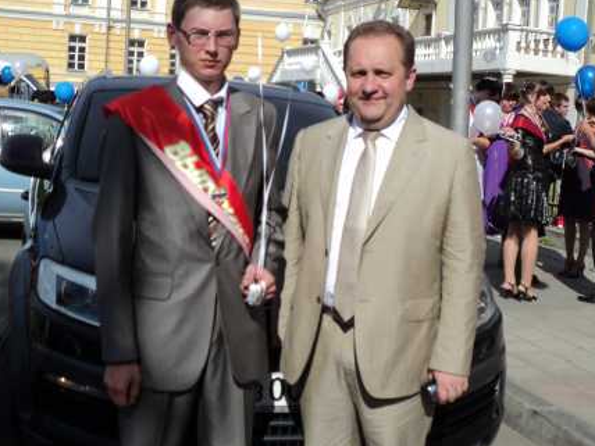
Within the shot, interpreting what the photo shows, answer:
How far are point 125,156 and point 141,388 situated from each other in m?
0.71

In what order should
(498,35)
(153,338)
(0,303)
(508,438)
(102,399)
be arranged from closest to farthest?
(153,338) → (102,399) → (508,438) → (0,303) → (498,35)

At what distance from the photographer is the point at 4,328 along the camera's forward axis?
4.21 m

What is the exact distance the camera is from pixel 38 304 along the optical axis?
11.4 feet

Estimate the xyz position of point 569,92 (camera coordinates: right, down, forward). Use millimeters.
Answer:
(8355, -4015, 26281)

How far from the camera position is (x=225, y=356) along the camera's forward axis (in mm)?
2765

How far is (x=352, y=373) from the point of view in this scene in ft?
9.17

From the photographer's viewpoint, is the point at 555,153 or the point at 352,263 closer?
the point at 352,263

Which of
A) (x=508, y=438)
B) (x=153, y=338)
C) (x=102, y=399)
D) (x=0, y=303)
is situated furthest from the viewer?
(x=0, y=303)

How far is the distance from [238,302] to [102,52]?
60749 mm

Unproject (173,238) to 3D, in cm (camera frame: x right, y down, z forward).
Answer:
(-37, 5, 263)

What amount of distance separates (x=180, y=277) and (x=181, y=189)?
264 millimetres

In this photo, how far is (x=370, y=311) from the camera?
2.72 m

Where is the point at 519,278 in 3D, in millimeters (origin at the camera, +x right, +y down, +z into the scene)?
(2241, 563, 8726)

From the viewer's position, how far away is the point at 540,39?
25.8 meters

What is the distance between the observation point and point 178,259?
2644 millimetres

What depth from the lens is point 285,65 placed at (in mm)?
35994

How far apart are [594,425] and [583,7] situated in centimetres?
2446

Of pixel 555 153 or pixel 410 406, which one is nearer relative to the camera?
pixel 410 406

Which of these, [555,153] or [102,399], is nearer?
[102,399]

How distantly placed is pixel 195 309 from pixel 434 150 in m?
0.90

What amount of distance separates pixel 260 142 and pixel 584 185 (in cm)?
632

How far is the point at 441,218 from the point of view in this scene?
274 centimetres
